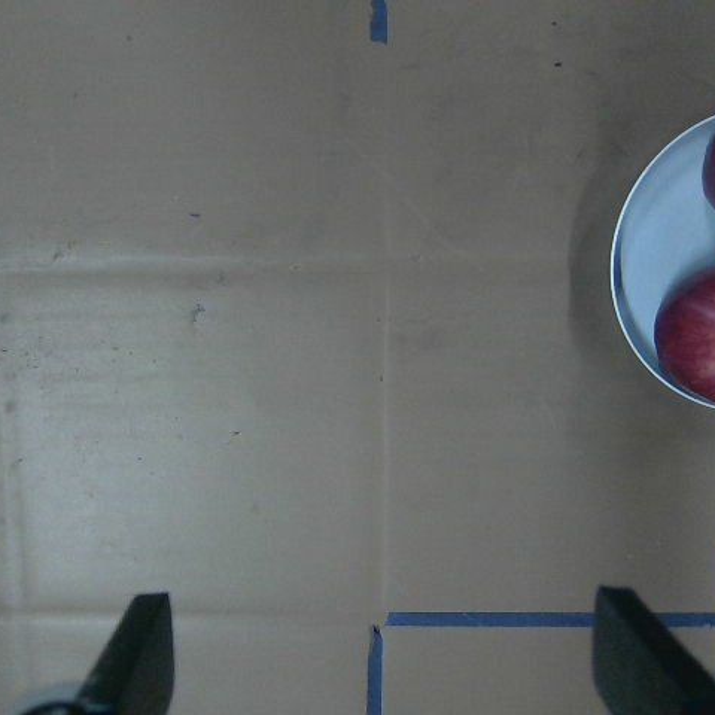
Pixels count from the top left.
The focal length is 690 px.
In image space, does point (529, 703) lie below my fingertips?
yes
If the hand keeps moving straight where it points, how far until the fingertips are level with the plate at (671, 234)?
0.277 meters
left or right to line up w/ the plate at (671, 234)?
right
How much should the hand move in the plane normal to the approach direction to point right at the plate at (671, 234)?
0.196 meters to the right / 0.107 meters up
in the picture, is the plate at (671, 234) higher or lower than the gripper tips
higher
